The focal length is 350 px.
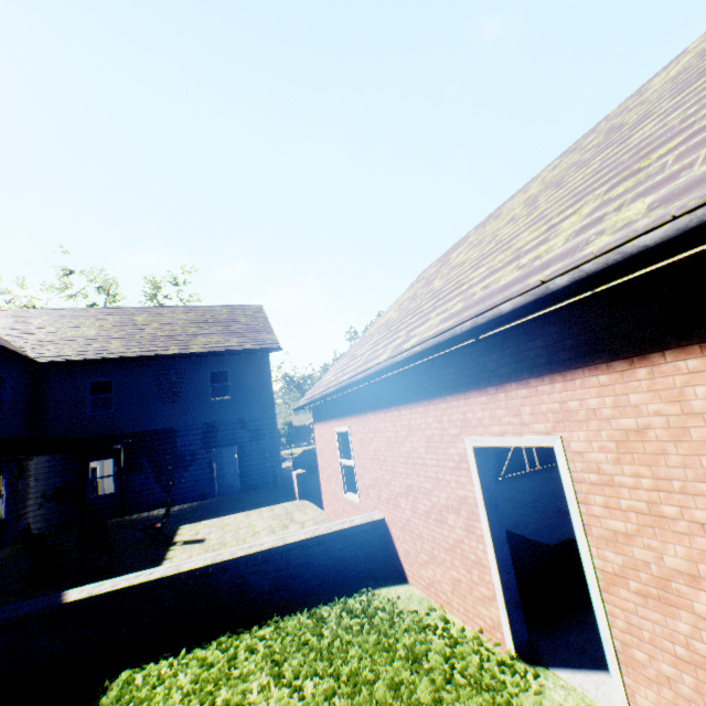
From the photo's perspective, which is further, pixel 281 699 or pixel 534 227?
pixel 534 227

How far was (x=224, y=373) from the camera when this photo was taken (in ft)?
88.3

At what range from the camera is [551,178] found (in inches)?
259

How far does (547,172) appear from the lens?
7648mm

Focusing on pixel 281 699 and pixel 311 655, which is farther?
pixel 311 655

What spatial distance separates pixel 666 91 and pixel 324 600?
8.46m

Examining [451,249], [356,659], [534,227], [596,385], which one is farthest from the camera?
[451,249]

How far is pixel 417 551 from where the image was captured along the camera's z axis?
525cm

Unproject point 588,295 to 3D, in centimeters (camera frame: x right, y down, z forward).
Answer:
(165, -41, 247)

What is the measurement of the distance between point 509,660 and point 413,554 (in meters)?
1.91

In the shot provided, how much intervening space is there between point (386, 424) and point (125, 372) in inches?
601

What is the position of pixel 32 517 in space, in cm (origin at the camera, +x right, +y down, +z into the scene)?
(-1281, 659, 1411)

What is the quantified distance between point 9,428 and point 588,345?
18.1m

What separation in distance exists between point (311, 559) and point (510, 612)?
3.14 metres

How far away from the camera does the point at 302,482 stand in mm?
13078

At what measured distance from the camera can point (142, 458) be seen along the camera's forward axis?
15.8 metres

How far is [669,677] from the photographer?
2307 millimetres

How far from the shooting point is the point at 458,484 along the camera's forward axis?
13.9 ft

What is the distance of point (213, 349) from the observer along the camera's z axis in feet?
58.6

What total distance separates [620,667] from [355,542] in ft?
13.2

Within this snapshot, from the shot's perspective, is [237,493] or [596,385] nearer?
[596,385]

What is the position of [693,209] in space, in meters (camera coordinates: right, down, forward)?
(1.78, -0.75, 1.84)

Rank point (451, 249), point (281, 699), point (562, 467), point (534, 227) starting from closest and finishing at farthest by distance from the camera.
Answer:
point (562, 467) < point (281, 699) < point (534, 227) < point (451, 249)
